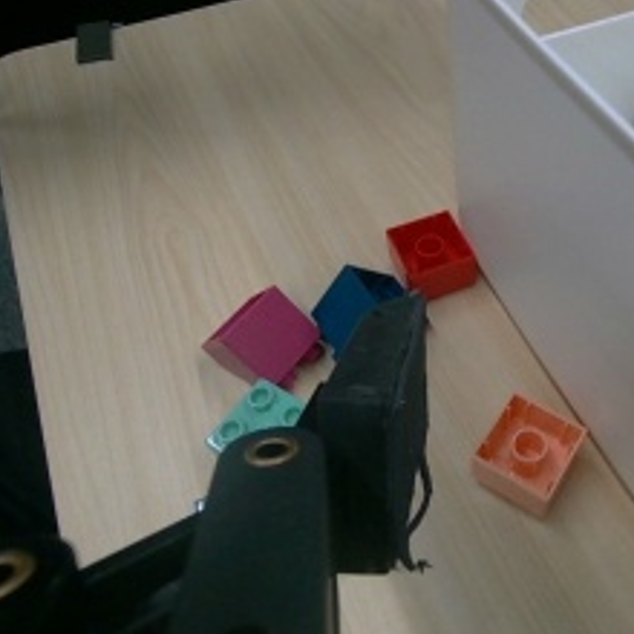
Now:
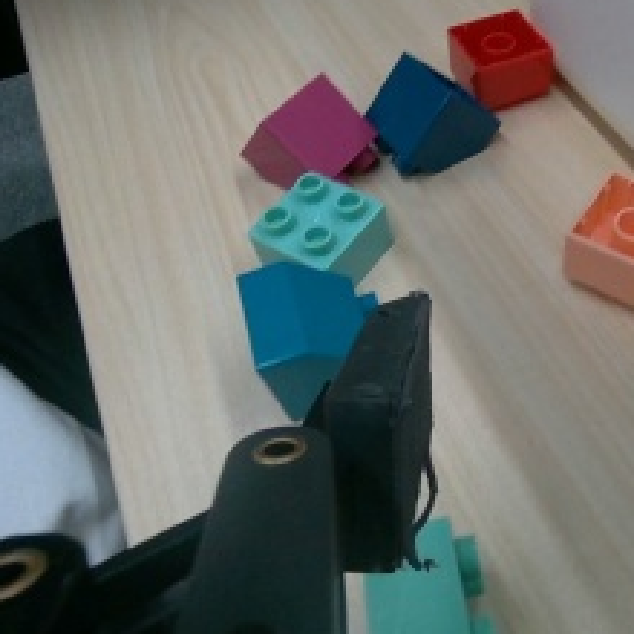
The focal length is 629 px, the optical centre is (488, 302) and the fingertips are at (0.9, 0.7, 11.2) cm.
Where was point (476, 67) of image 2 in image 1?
[408, 272]
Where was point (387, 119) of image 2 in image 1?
[328, 319]
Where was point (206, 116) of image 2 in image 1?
[171, 295]
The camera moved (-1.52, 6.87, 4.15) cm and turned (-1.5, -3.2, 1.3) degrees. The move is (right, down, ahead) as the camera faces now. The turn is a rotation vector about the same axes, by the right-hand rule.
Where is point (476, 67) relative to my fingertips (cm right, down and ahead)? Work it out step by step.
In image 1: (408, 272)
Lens distortion: small
With the camera's turn undone = (408, 272) rotated by (1.5, 3.2, -1.3) degrees = (443, 257)
Disparity in y = 257 - 67 = 190 px
Pixels from centre = 257 - 302 = -45 px
Depth = (focal length × move down - pixels from centre × move ahead) / disparity = (629 × 6.87 - (-45) × 4.15) / 190 = (4321.23 - (-186.75)) / 190 = 4507.98 / 190 = 23.7 cm
Right of the camera = (x - centre x) × depth / focal length = (476 - 488) × 23.7 / 629 = -0.5 cm
Down from the camera = (y - centre y) × depth / focal length = (67 - 302) × 23.7 / 629 = -8.9 cm
Offset = (right, down, depth) - fingertips = (-0.5, -8.9, 23.7) - (0.9, 0.7, 11.2) = (-1.4, -9.6, 12.5) cm
If I closed now, would that point be between the fingertips? no
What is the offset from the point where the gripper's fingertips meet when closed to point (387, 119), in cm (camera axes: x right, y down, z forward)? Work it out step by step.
In image 1: (328, 319)
Lens distortion: small
With the camera's turn undone = (328, 319) rotated by (1.5, 3.2, -1.3) degrees = (365, 306)
Disparity in y = 306 - 119 = 187 px
Pixels from centre = 306 - 302 = 4 px
Depth = (focal length × move down - pixels from centre × move ahead) / disparity = (629 × 6.87 - 4 × 4.15) / 187 = (4321.23 - 16.6) / 187 = 4304.63 / 187 = 23.0 cm
Right of the camera = (x - centre x) × depth / focal length = (387 - 488) × 23.0 / 629 = -3.7 cm
Down from the camera = (y - centre y) × depth / focal length = (119 - 302) × 23.0 / 629 = -6.7 cm
Offset = (right, down, depth) - fingertips = (-3.7, -6.7, 23.0) - (0.9, 0.7, 11.2) = (-4.6, -7.4, 11.8) cm
If I closed now, would that point be between the fingertips? no
